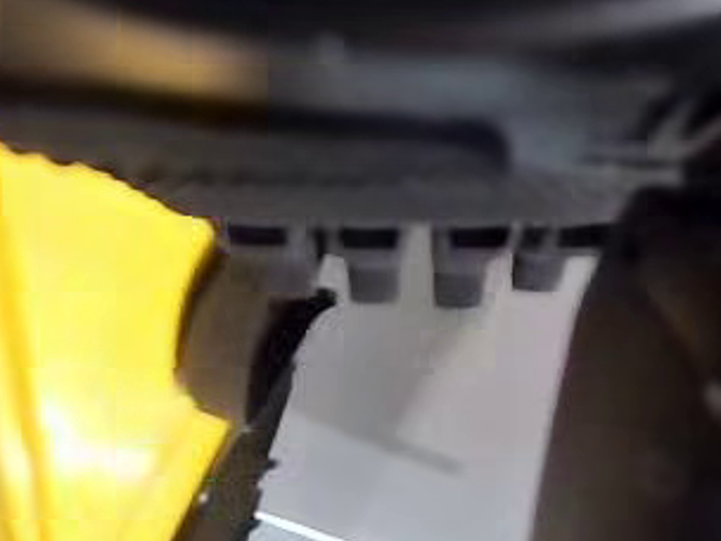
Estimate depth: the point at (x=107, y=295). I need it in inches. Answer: 3.2 in
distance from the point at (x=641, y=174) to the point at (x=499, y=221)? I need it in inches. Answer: 0.7 in
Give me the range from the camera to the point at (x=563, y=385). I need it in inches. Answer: 2.5 in
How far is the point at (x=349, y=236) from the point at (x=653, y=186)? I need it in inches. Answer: 1.6 in
